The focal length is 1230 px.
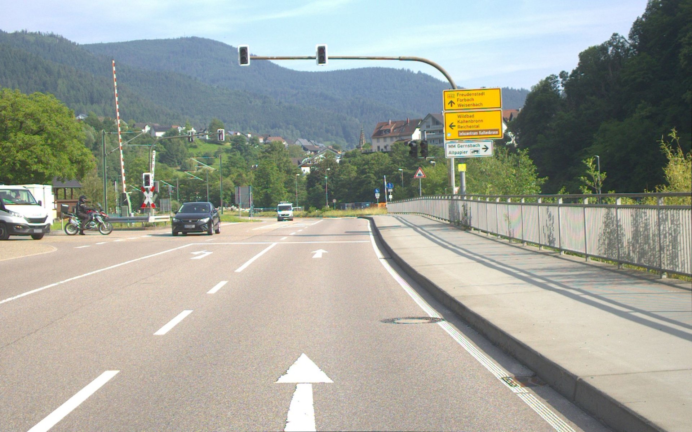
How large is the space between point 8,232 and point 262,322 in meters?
35.3

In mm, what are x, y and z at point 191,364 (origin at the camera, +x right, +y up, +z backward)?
(-1433, -1439, -11662)

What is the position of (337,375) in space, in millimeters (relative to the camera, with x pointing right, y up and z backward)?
(-56, -1439, -10921)

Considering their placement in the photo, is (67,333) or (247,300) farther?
(247,300)

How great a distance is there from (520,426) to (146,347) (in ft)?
17.9

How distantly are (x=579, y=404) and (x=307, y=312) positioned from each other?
8.27 m

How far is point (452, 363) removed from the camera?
1148 cm

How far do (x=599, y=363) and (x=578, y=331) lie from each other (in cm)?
235

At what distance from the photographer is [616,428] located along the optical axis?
8026 mm

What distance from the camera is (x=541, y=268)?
22.1m

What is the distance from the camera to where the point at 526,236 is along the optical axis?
3041 cm

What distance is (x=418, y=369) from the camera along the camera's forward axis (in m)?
11.3

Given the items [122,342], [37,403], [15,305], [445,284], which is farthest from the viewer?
[445,284]

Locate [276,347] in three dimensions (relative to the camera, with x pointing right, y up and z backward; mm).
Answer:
(-702, -1418, -12949)

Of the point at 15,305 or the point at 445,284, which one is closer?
the point at 15,305

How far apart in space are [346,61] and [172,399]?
126 ft

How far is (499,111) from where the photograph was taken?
4671cm

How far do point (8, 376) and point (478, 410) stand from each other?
14.1 ft

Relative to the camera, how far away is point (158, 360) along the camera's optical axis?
1188cm

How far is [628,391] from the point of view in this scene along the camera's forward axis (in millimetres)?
8715

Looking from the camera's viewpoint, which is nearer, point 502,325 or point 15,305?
point 502,325

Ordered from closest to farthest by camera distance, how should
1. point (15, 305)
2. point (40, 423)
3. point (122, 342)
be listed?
1. point (40, 423)
2. point (122, 342)
3. point (15, 305)

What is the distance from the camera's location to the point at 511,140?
46.6 meters
